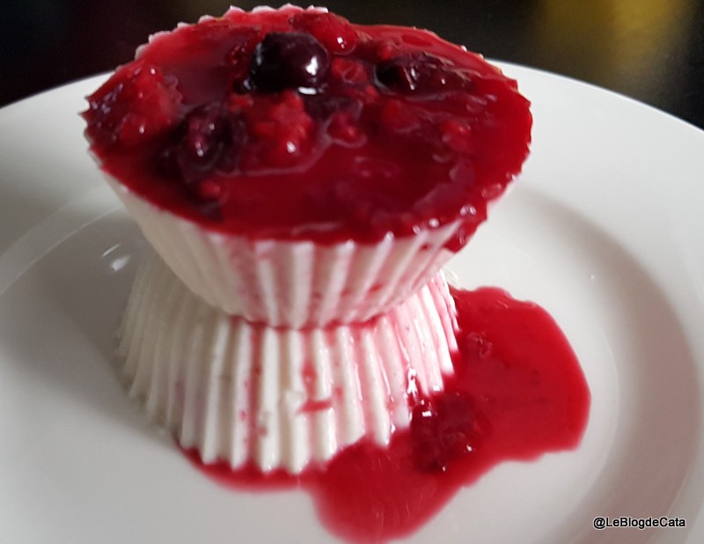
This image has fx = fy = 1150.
Where along the depth axis is the raspberry piece located at (134, 106), counting from the camera? Give it in mm. Format: JSON
Answer: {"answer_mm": 190}
To pick up the raspberry piece located at (134, 106), how wide is it across? Give it in mm. Format: JSON
Answer: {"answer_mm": 16}
Estimate the physical length of the white panna cotta located at (278, 372) from the picture. Give it in mm. Format: JSON
Answer: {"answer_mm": 60}
what depth is the white panna cotta located at (278, 372) at
Give it in mm. Format: JSON
Answer: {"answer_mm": 206}
How far is the raspberry piece located at (134, 106) away from the white panna cotta located at (278, 372)? Give it in mm. Format: JSON
Answer: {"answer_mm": 53}
